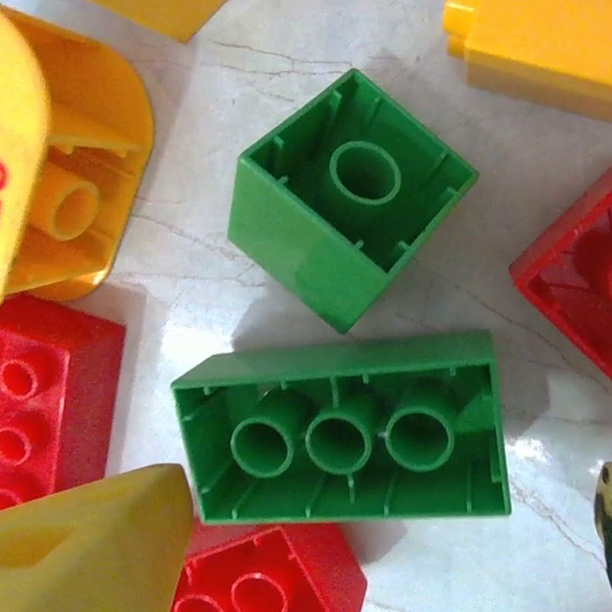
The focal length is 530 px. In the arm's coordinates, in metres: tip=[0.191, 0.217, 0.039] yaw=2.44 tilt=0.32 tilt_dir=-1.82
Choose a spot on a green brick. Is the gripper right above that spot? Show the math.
Green brick: at (385, 427)
Where the gripper would land: (396, 471)
Offset right in the image ~ -0.003 m
Offset up in the image ~ 0.005 m
Image right, in the arm's axes = (cos(yaw), sin(yaw)) = (cos(2.44), sin(2.44)) = (-0.764, 0.645)
Image up, in the arm's axes = (-sin(yaw), cos(yaw)) = (-0.645, -0.764)
Move = offset right * image right + offset up * image up = -0.003 * (-0.764, 0.645) + 0.005 * (-0.645, -0.764) = (-0.001, -0.006) m
New position = tip + move = (0.191, 0.217) + (-0.001, -0.006) = (0.190, 0.211) m
Length of the move = sqrt((-0.001)**2 + (-0.006)**2) = 0.006 m
Lined up (within 0.02 m)? 0.006 < 0.02, so yes
